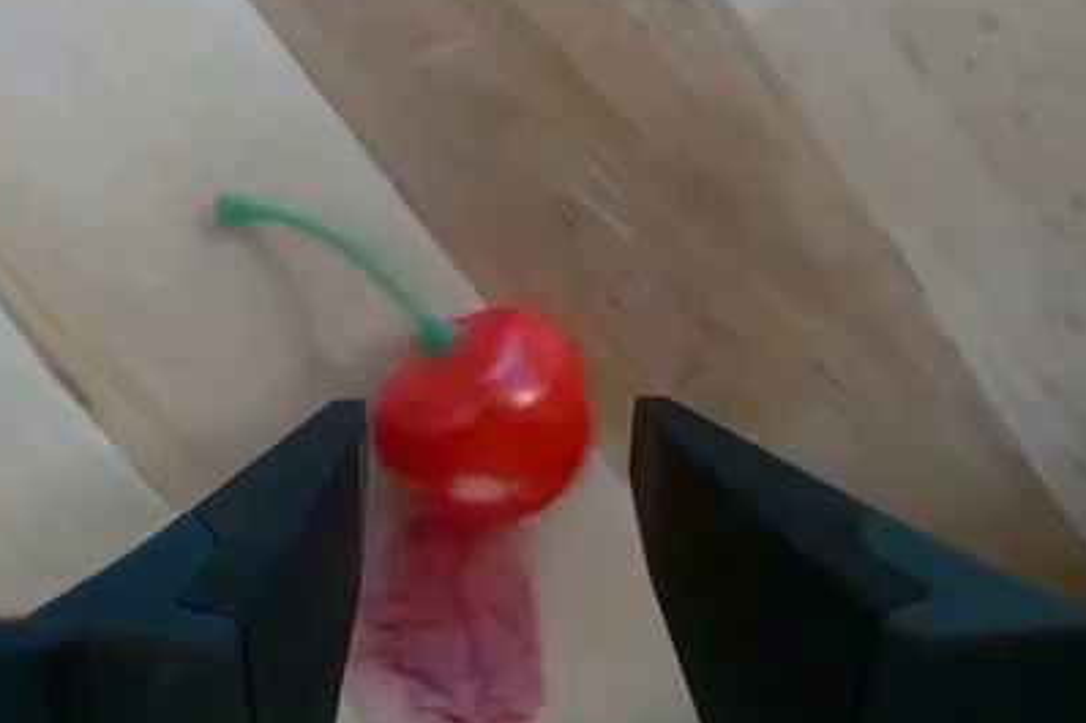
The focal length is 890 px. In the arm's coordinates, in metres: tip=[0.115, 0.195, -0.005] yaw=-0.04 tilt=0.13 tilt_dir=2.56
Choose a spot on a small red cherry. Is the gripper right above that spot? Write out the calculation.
Small red cherry: pixel (481, 416)
Where the gripper would land: (511, 434)
Error right in the image ~ -0.004 m
Error up in the image ~ 0.004 m
Image right, in the arm's axes = (cos(yaw), sin(yaw)) = (cos(-0.04), sin(-0.04)) = (0.999, -0.040)
Image up, in the arm's axes = (-sin(yaw), cos(yaw)) = (0.040, 0.999)
Move = error right * image right + error up * image up = -0.004 * (0.999, -0.040) + 0.004 * (0.040, 0.999) = (-0.004, 0.004) m
Goal = tip + move = (0.115, 0.195) + (-0.004, 0.004) = (0.111, 0.199) m
Length of the move = sqrt((-0.004)**2 + 0.004**2) = 0.006 m
Lined up (within 0.02 m)? 0.006 < 0.02, so yes
